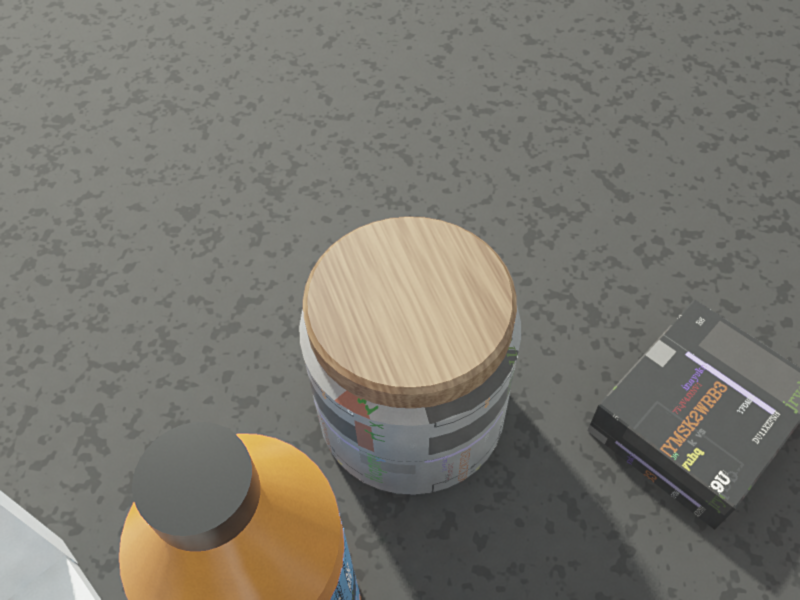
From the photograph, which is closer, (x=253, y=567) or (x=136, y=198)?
(x=253, y=567)

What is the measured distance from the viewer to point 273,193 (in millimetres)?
458

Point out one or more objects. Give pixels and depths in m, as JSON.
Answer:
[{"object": "box", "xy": [702, 412], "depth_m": 0.342}, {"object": "bottle", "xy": [232, 522], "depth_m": 0.192}]

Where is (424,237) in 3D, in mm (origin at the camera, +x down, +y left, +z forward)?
(-25, -10, 312)

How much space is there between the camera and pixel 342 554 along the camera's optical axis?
0.797 ft

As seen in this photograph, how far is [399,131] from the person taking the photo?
48.5cm

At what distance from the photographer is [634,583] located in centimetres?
32.9

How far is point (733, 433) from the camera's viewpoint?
33.6 cm

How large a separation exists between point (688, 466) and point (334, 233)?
0.22 metres

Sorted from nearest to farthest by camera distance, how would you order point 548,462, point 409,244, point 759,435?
point 409,244 → point 759,435 → point 548,462

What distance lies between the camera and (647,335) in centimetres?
39.8

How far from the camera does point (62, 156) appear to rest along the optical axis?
1.571ft

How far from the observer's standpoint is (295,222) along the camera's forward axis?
0.45 meters

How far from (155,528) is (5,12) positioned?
0.51m

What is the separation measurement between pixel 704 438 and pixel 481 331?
122 mm

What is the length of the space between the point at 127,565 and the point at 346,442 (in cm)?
11.5

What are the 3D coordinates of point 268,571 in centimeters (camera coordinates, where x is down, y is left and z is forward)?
(7.4, 3.6, 21.1)

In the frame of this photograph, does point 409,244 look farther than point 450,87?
No
